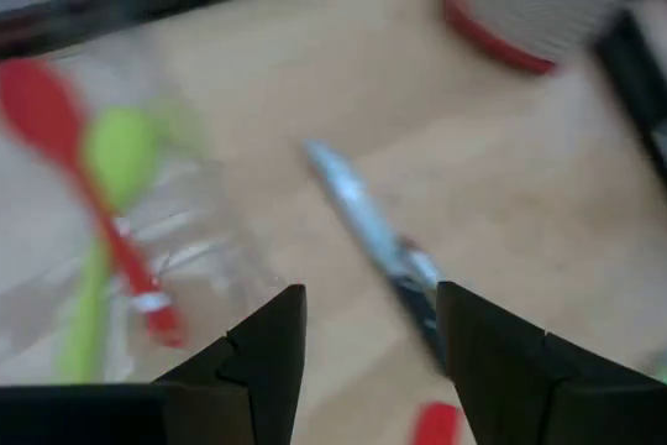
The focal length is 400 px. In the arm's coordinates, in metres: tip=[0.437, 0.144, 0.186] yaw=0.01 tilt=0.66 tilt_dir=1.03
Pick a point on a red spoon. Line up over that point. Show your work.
Red spoon: pixel (73, 173)
Where the gripper would land: (246, 303)
Error right in the picture ≈ -0.112 m
Error up in the picture ≈ 0.079 m
Picture right, in the arm's axes = (cos(yaw), sin(yaw)) = (cos(0.01), sin(0.01)) = (1.000, 0.010)
Picture up, in the arm's axes = (-sin(yaw), cos(yaw)) = (-0.010, 1.000)
Move = error right × picture right + error up × picture up = -0.112 × (1.000, 0.010) + 0.079 × (-0.010, 1.000) = (-0.113, 0.078) m
New position = tip + move = (0.437, 0.144) + (-0.113, 0.078) = (0.324, 0.222) m
Distance to move = √((-0.113)² + 0.078²) = 0.137 m
Lined up before the move (within 0.02 m)? 0.137 ≥ 0.02, so no
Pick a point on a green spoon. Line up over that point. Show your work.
Green spoon: pixel (122, 158)
Where the gripper would land: (246, 303)
Error right in the picture ≈ -0.085 m
Error up in the picture ≈ 0.092 m
Picture right, in the arm's axes = (cos(yaw), sin(yaw)) = (cos(0.01), sin(0.01)) = (1.000, 0.010)
Picture up, in the arm's axes = (-sin(yaw), cos(yaw)) = (-0.010, 1.000)
Move = error right × picture right + error up × picture up = -0.085 × (1.000, 0.010) + 0.092 × (-0.010, 1.000) = (-0.086, 0.091) m
New position = tip + move = (0.437, 0.144) + (-0.086, 0.091) = (0.351, 0.235) m
Distance to move = √((-0.086)² + 0.091²) = 0.125 m
Lined up before the move (within 0.02 m)? 0.125 ≥ 0.02, so no
